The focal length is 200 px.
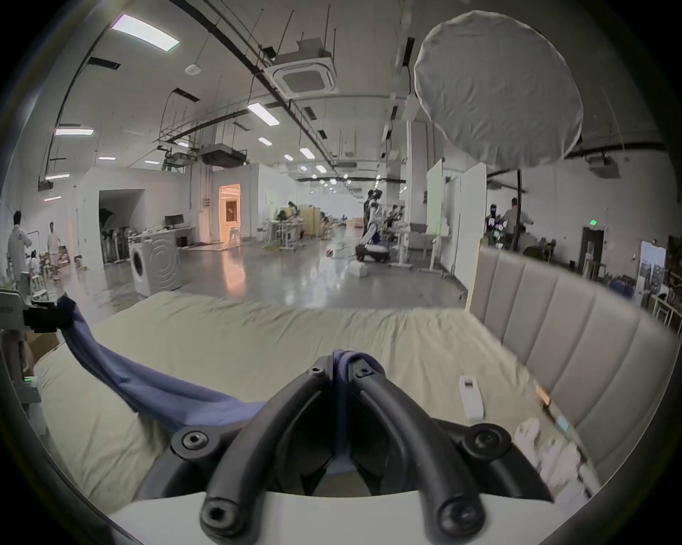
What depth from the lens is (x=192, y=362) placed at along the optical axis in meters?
0.47

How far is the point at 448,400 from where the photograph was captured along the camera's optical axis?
1.207 feet

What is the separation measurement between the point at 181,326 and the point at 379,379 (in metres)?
0.91

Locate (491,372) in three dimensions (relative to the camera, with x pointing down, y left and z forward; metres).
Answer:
(0.279, -0.423, 0.419)

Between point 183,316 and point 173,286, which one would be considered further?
point 173,286

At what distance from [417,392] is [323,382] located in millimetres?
448

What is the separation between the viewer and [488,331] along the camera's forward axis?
1.996ft

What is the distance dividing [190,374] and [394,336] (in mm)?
657

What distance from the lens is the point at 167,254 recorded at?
195.3 centimetres

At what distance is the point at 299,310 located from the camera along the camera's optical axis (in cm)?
85.4

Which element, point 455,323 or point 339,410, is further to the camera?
point 455,323

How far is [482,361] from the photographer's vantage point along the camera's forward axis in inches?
18.44

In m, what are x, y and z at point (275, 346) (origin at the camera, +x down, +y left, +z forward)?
(0.239, 0.213, 0.604)

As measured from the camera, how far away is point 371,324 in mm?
736

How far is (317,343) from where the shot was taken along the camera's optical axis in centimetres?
62.5

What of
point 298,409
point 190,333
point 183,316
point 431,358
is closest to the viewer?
point 298,409

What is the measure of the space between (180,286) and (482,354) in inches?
125.23

